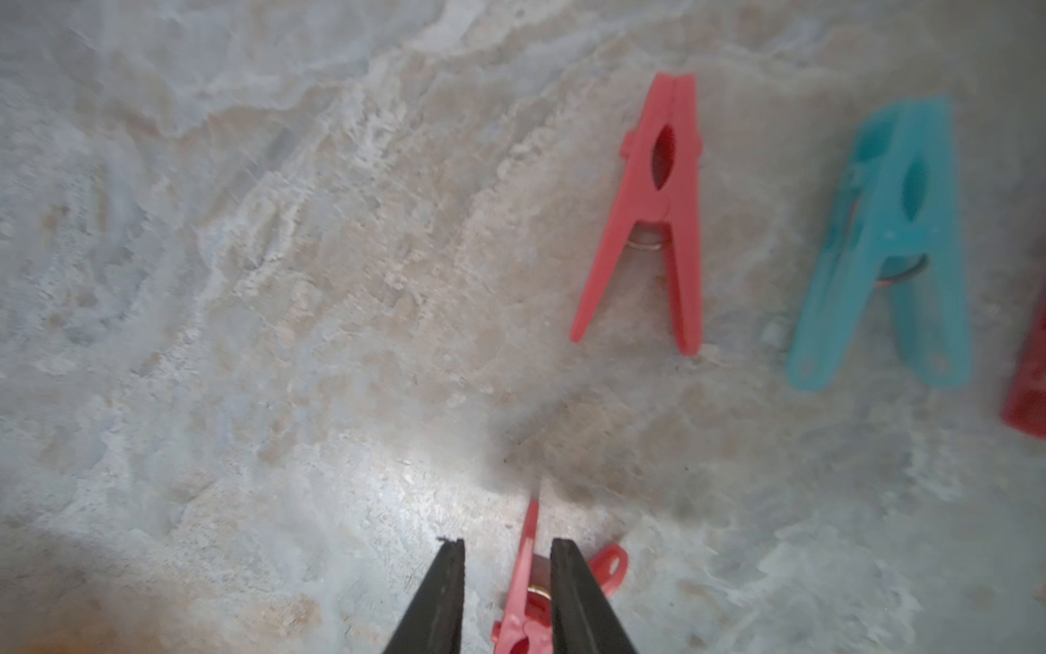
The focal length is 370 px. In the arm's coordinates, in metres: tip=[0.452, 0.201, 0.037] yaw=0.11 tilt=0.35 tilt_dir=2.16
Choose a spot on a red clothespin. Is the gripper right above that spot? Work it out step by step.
Red clothespin: at (523, 595)
Where the gripper would land: (516, 526)
Gap right in the image ≈ 0.003 m
Gap up in the image ≈ -0.016 m
Image right, in the arm's axes = (cos(yaw), sin(yaw)) = (cos(0.11), sin(0.11)) = (0.994, 0.110)
Image up, in the arm's axes = (-sin(yaw), cos(yaw)) = (-0.110, 0.994)
Move = gap right * image right + gap up * image up = 0.003 * (0.994, 0.110) + (-0.016) * (-0.110, 0.994) = (0.005, -0.016) m
Goal = tip + move = (0.452, 0.201) + (0.005, -0.016) = (0.457, 0.185) m
Length of the move = sqrt(0.005^2 + (-0.016)^2) = 0.017 m
Lined up (within 0.02 m)? 0.017 < 0.02, so yes
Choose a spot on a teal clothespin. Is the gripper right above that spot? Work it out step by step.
Teal clothespin: at (894, 249)
Where the gripper would land: (516, 526)
Gap right in the image ≈ 0.078 m
Gap up in the image ≈ 0.071 m
Image right, in the arm's axes = (cos(yaw), sin(yaw)) = (cos(0.11), sin(0.11)) = (0.994, 0.110)
Image up, in the arm's axes = (-sin(yaw), cos(yaw)) = (-0.110, 0.994)
Move = gap right * image right + gap up * image up = 0.078 * (0.994, 0.110) + 0.071 * (-0.110, 0.994) = (0.070, 0.079) m
Goal = tip + move = (0.452, 0.201) + (0.070, 0.079) = (0.522, 0.280) m
Length of the move = sqrt(0.070^2 + 0.079^2) = 0.106 m
Lined up (within 0.02 m)? 0.106 >= 0.02, so no
